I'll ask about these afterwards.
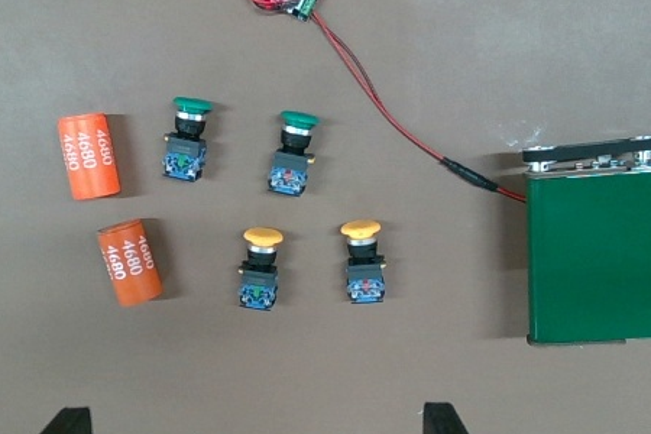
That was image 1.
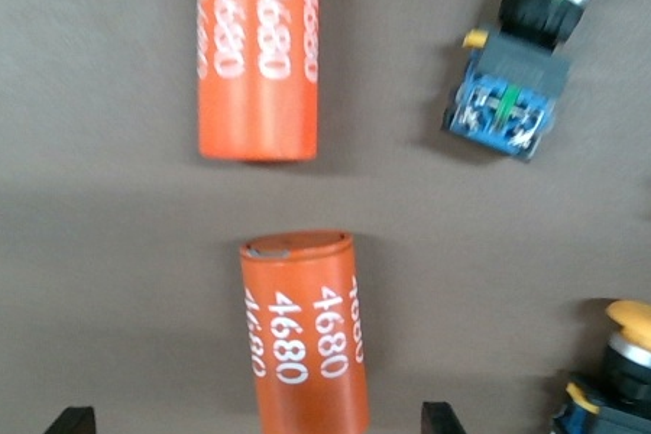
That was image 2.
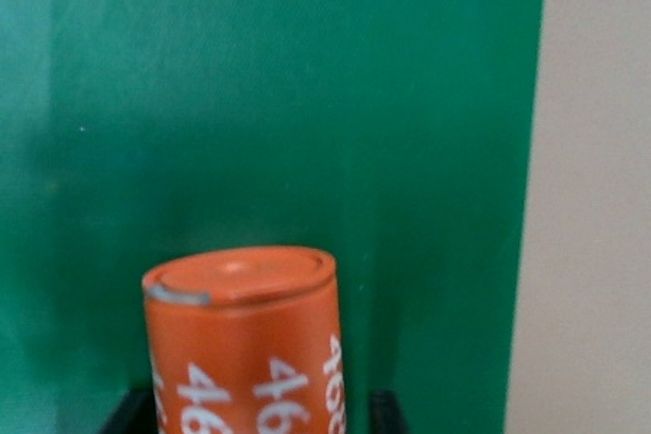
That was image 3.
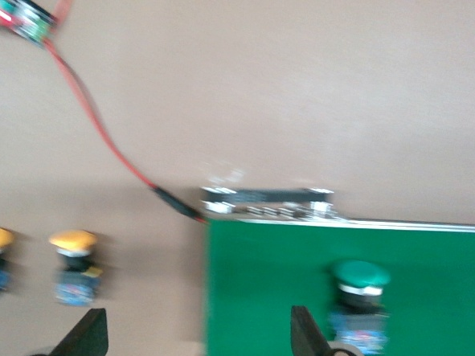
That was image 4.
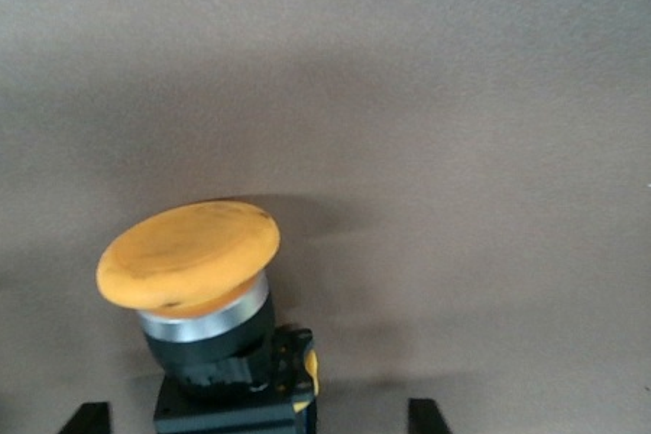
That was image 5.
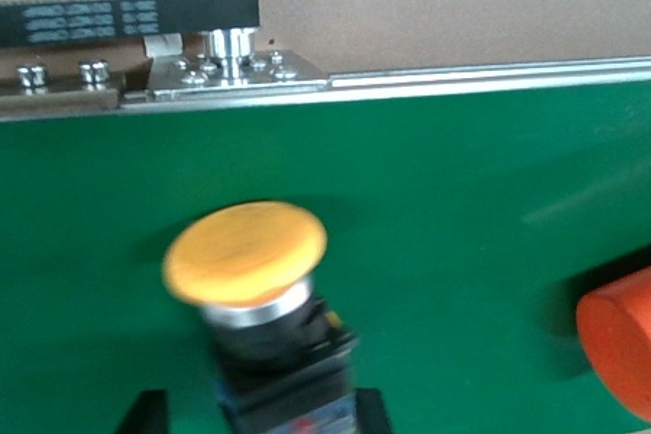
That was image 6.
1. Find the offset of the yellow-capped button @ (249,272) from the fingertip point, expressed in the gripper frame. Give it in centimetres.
left: 0.2 centimeters, up: 4.7 centimeters, back: 1.7 centimeters
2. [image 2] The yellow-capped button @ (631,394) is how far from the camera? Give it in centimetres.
21.5 centimeters
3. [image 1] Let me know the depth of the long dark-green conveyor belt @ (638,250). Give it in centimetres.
48.1 centimeters
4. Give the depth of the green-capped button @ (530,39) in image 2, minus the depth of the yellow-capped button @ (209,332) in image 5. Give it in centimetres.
8.7 centimeters
